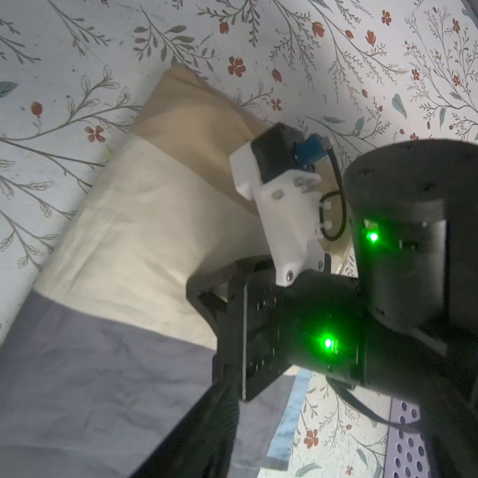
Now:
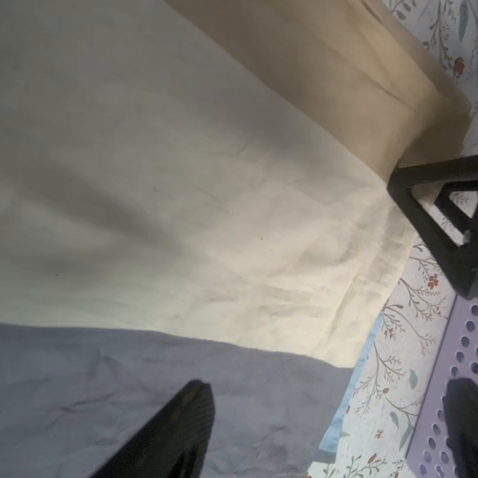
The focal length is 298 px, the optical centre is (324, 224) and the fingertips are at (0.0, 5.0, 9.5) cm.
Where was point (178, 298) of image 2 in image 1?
[168, 310]
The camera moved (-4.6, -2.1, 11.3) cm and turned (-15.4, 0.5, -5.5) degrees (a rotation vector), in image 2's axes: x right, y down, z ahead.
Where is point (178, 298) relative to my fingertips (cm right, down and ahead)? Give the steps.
Same point in image 1: (168, 310)
Lens distortion: small, but non-square pixels can throw off triangulation
Depth ~ 14.8 cm
Right of the camera ~ -7.3 cm
Down from the camera ~ 3.4 cm
From the fingertips = (right, down, depth) - fingertips = (-7.3, 3.4, 14.8) - (0.0, 5.0, 9.5) = (-7.3, -1.6, 5.3) cm
Is that point where the fingertips would close? no
